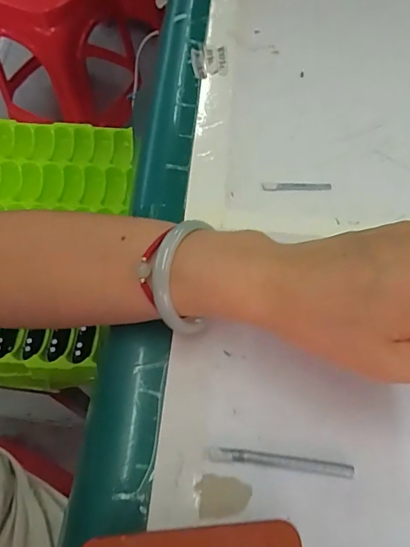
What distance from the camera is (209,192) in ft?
0.995

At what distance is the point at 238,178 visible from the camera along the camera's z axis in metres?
0.310

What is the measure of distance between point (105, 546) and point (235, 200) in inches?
8.48

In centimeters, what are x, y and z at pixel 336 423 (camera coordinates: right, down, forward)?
(7.1, 8.1, 23.2)

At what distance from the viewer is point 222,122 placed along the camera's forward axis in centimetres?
34.1

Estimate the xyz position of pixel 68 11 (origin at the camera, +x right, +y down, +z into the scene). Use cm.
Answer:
(-32.8, -63.3, 106.3)

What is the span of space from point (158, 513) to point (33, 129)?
642 mm

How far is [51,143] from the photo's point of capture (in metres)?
0.715

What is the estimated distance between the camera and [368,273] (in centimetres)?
16.8

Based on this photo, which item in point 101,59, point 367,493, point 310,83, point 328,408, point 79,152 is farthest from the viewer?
point 101,59

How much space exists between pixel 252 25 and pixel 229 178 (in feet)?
0.613

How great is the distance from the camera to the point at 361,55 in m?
0.381

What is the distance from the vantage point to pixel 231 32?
400 millimetres

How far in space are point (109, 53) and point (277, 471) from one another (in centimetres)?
159.8

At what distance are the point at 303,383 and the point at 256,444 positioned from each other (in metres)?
0.043

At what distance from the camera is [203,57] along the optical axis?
379 millimetres

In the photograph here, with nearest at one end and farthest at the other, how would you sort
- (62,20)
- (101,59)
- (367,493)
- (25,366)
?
(367,493) → (25,366) → (62,20) → (101,59)

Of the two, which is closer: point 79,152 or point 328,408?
point 328,408

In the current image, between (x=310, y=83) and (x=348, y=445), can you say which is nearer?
(x=348, y=445)

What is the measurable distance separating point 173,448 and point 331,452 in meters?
0.083

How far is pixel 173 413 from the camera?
0.238 meters

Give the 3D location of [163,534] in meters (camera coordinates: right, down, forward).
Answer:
(-0.018, 0.117, 0.195)

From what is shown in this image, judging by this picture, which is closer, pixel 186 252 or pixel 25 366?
pixel 186 252
